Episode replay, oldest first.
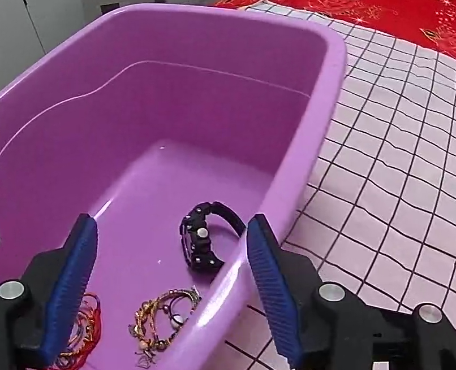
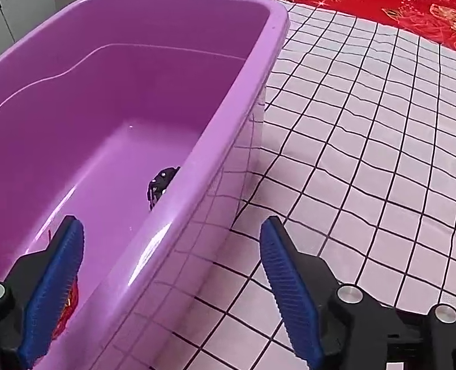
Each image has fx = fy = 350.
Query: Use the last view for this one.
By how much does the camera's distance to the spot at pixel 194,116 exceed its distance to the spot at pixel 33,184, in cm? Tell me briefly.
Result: The spot at pixel 194,116 sits 7.0 cm further back.
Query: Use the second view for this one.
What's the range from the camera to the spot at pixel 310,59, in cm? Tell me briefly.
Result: 53.4 cm, roughly.
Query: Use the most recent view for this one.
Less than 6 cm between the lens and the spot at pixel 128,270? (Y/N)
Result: N
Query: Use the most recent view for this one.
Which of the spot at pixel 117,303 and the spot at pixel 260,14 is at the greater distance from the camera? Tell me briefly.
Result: Farther: the spot at pixel 260,14
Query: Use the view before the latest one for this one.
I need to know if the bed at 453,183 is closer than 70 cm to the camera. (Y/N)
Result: Y
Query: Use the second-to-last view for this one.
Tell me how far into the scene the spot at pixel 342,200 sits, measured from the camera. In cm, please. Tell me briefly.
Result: It's roughly 37.4 cm from the lens.
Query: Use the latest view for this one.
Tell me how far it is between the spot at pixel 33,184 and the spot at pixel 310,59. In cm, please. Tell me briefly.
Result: Estimated: 45.1 cm.
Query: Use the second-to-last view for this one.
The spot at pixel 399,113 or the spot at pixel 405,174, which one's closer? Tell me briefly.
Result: The nearer one is the spot at pixel 405,174.
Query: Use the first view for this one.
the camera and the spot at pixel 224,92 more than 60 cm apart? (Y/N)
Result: N
